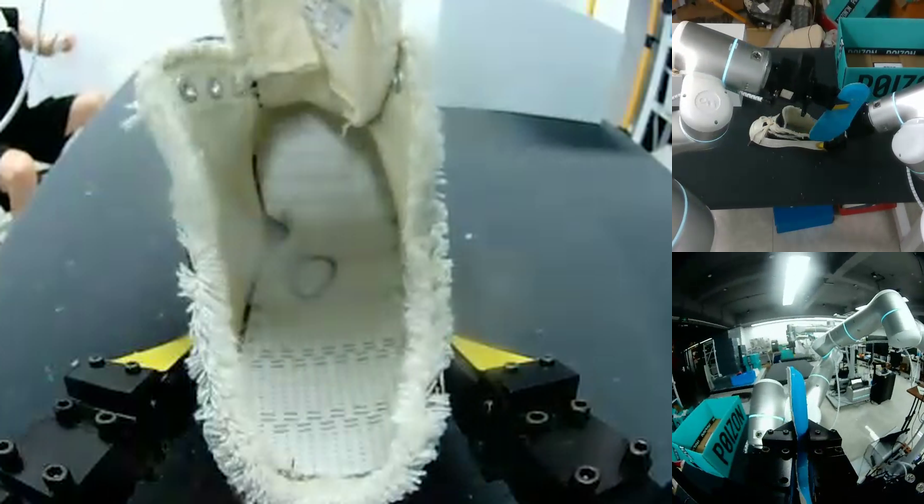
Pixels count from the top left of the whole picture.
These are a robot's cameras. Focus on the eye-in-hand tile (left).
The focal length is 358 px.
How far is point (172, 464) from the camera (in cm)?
9.1
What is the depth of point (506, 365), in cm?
7.7
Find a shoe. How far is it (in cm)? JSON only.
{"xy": [309, 307], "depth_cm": 13.4}
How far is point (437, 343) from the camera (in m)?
0.083
